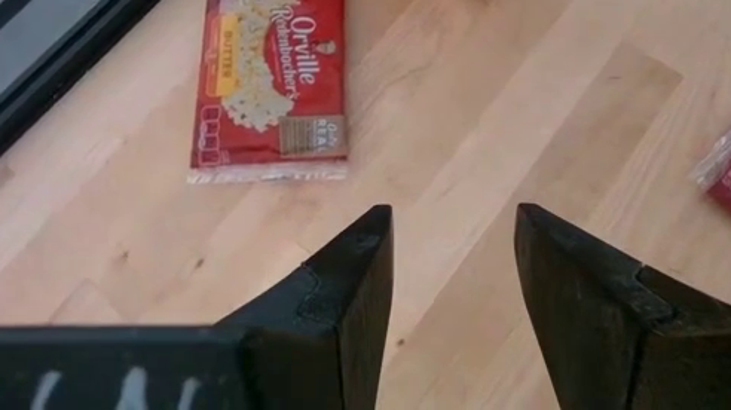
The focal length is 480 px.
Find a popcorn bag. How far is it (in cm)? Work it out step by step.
Location: (269, 134)
Edges: (201, 65), (344, 63)
Apparent size = sqrt((344 - 201)**2 + (65 - 63)**2) = 143 px
Real size ~ 10.0 cm
Distance from the camera = focal length * real size / apparent size = 480 * 10.0 / 143 = 33.6 cm
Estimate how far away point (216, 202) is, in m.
0.318
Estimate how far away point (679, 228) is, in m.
0.299
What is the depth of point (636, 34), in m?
0.341
